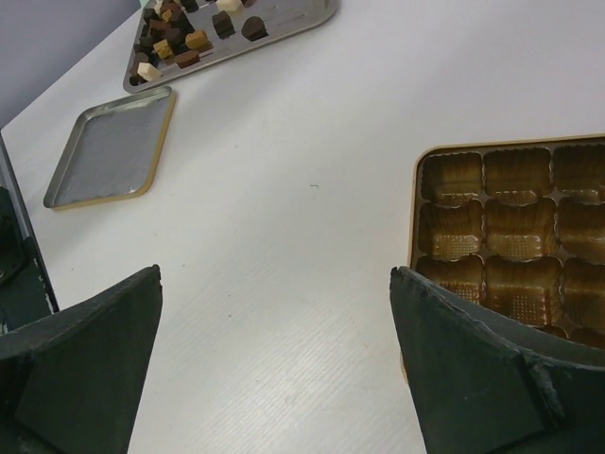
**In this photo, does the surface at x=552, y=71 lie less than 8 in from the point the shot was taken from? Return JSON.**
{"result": false}

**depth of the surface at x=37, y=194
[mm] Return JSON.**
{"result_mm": 582}

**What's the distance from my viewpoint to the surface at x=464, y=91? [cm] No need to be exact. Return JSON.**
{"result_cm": 41}

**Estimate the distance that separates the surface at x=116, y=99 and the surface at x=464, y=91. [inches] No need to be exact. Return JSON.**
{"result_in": 20}

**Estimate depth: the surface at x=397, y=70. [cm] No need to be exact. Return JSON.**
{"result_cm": 45}

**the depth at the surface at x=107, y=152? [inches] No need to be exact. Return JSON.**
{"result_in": 22}

